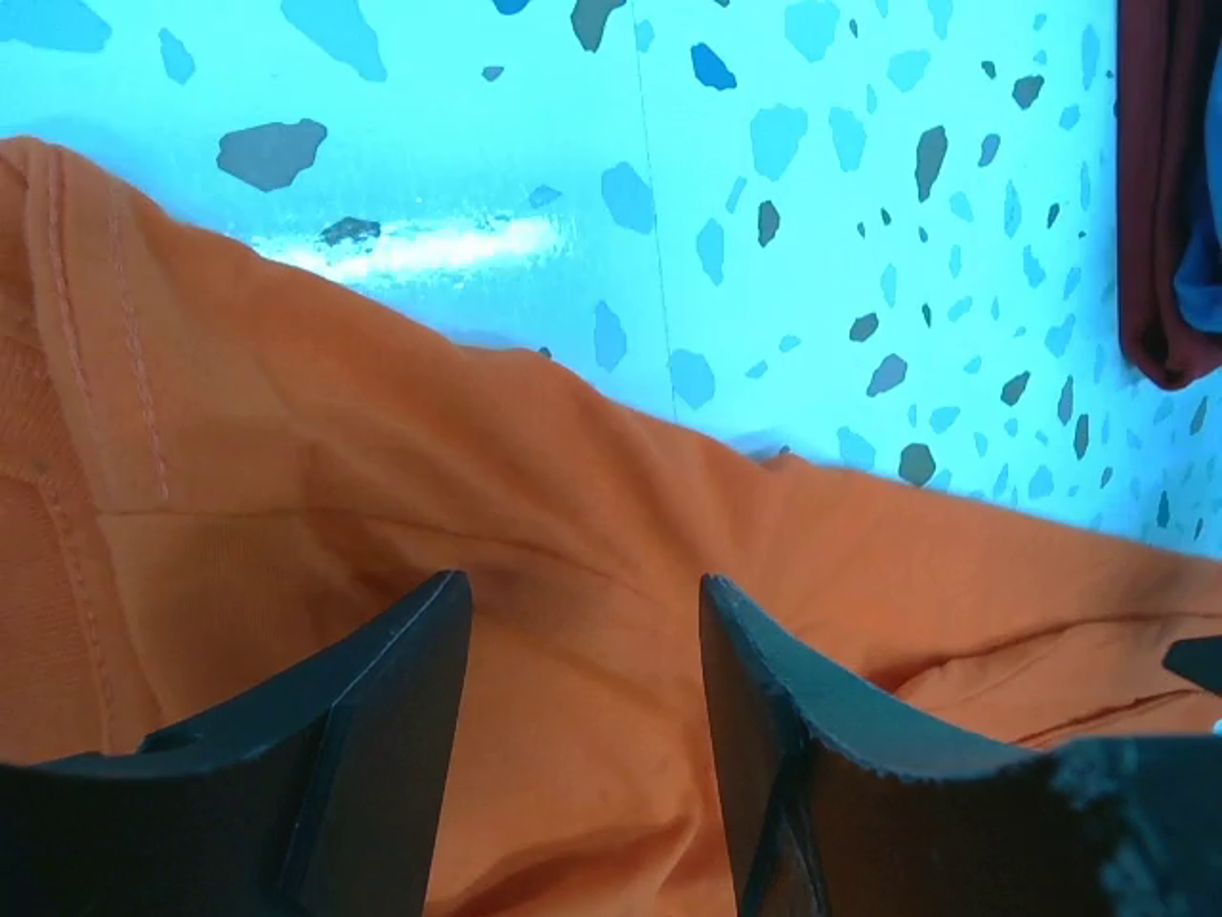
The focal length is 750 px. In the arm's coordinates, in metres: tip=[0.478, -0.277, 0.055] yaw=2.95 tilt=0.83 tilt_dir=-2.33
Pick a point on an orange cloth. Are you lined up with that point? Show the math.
Orange cloth: at (243, 453)
Spot straight below the gripper: (513, 546)
Gap right in the image ~ -0.056 m
Gap up in the image ~ 0.027 m
Image right, in the arm's axes = (cos(yaw), sin(yaw)) = (cos(2.95), sin(2.95)) = (-0.982, 0.190)
Image up, in the arm's axes = (-sin(yaw), cos(yaw)) = (-0.190, -0.982)
Move = gap right * image right + gap up * image up = -0.056 * (-0.982, 0.190) + 0.027 * (-0.190, -0.982) = (0.050, -0.037) m
Goal = tip + move = (0.478, -0.277) + (0.050, -0.037) = (0.528, -0.314) m
Distance to move = sqrt(0.050**2 + (-0.037)**2) = 0.062 m
Lined up (within 0.02 m)? 0.062 >= 0.02, so no
